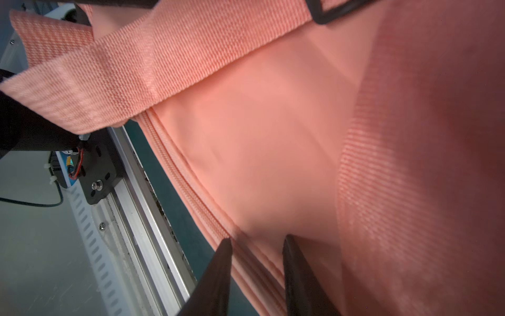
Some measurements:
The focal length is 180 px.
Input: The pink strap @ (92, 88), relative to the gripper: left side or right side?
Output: left
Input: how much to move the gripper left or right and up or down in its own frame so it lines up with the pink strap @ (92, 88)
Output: 0.099 m left, then 0.072 m up
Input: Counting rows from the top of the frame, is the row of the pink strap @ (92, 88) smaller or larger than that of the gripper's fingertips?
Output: smaller
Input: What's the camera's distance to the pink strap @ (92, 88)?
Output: 0.103 m
